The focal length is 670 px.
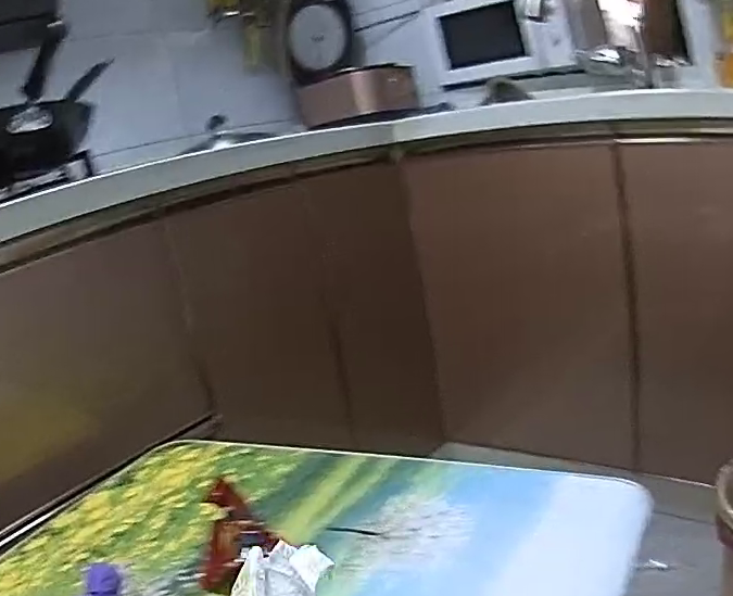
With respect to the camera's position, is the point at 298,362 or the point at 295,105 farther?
the point at 295,105

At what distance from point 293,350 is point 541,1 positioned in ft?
3.21

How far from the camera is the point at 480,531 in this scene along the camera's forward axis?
0.50 metres

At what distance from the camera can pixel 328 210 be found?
1195 millimetres

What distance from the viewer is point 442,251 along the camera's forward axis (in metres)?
1.37

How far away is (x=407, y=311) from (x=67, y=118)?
2.469 feet

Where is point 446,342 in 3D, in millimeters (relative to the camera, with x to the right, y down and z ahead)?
(171, 91, 1425)

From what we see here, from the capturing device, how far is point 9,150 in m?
0.96

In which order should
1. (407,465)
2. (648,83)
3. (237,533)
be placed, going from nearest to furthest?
(237,533) < (407,465) < (648,83)

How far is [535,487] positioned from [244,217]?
0.66m

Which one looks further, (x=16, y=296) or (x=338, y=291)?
(x=338, y=291)

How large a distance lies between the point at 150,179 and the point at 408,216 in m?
0.63

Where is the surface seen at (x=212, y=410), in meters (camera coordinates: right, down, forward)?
(-0.230, 0.166, 0.974)

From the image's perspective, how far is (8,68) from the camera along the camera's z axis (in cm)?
125.5

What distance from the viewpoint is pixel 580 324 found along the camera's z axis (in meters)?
1.23

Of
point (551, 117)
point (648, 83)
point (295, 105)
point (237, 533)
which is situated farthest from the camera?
point (295, 105)

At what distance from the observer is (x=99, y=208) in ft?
2.71

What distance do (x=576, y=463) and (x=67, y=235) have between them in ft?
3.43

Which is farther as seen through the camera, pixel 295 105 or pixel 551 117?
pixel 295 105

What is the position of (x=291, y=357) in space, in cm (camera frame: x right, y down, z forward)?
(-12.5, 9.9, 111.3)

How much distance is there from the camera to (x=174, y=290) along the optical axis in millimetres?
929

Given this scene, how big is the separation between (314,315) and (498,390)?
0.46 meters

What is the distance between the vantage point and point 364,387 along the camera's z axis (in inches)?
49.90
